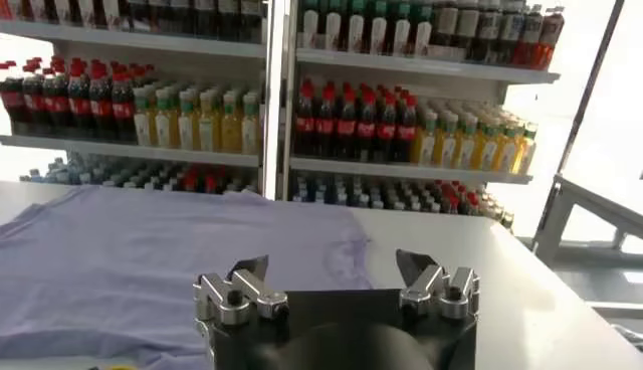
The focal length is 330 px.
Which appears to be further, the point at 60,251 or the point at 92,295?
the point at 60,251

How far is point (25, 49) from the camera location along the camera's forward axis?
100.7 centimetres

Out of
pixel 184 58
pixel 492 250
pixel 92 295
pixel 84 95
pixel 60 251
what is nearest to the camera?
pixel 92 295

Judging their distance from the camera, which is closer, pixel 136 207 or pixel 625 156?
pixel 136 207

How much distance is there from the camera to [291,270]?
15.33 inches

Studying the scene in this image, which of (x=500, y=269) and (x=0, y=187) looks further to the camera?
(x=0, y=187)

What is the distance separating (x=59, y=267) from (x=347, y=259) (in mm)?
324

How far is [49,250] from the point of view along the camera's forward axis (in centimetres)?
38.6

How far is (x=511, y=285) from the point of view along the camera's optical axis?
1.293 ft

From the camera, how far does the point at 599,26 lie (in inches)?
39.62

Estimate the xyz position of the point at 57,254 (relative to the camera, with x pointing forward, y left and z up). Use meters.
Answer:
(0.381, 0.310, -0.075)

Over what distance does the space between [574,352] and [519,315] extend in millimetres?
53

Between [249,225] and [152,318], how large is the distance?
0.580 ft

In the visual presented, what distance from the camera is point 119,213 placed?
46.4 centimetres

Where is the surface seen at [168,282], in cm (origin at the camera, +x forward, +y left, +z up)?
(35.7, 16.9, -9.9)

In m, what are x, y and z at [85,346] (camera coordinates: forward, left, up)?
(0.280, 0.204, -0.133)

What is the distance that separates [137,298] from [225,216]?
17.0 centimetres

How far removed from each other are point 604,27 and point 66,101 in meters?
1.52

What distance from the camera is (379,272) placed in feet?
1.31

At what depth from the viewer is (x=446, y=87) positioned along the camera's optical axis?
3.476 ft

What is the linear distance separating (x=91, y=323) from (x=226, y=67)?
82.5cm

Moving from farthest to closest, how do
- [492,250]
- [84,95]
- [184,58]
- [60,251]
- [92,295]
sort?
1. [184,58]
2. [84,95]
3. [492,250]
4. [60,251]
5. [92,295]

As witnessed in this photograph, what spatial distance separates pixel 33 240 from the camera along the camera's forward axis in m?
0.40
